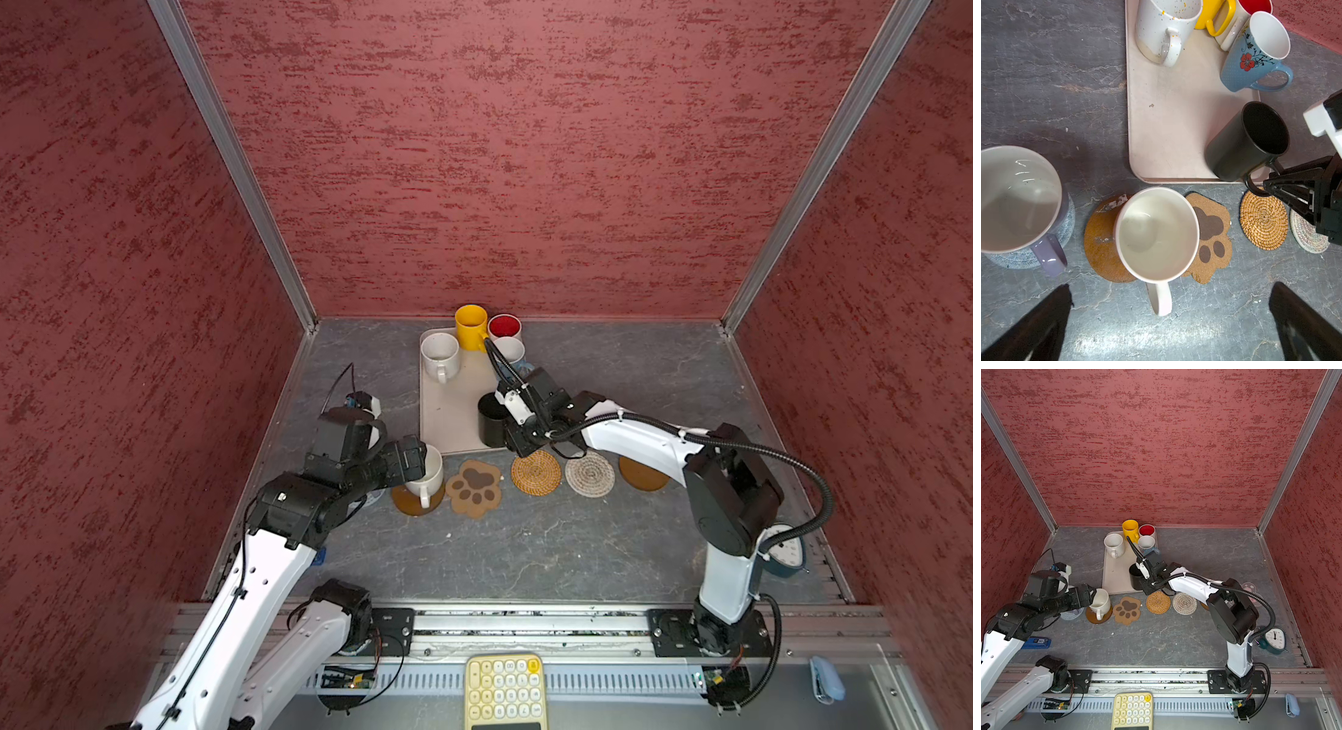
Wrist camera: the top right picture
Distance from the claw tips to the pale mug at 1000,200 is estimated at 24.0cm.
